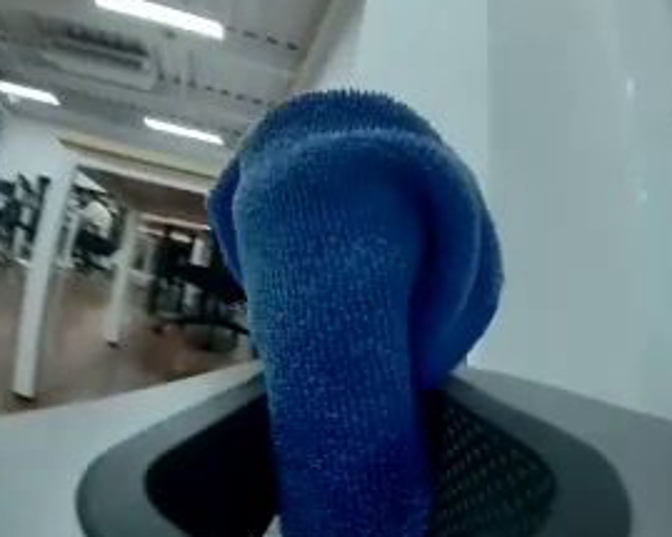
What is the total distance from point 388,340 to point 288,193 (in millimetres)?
36

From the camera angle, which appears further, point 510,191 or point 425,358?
point 510,191

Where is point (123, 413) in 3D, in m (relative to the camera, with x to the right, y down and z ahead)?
(-0.040, 0.029, 0.068)

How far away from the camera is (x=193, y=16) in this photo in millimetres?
2671

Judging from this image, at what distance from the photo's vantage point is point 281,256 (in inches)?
3.08

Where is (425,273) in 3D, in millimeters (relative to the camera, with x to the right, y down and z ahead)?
(19, 1, 81)

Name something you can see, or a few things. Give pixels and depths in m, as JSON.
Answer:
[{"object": "cloth", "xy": [355, 323], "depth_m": 0.075}]

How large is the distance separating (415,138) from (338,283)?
1.37 inches

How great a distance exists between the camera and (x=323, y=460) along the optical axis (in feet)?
0.25

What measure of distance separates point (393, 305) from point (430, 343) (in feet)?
0.04

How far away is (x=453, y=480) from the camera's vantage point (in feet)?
0.27

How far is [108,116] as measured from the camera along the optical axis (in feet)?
13.73

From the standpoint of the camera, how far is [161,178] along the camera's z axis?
1.08 metres

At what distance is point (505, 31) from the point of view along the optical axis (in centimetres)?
29.0

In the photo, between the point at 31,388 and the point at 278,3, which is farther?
the point at 278,3

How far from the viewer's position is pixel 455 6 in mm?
369

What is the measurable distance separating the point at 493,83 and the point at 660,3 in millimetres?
207
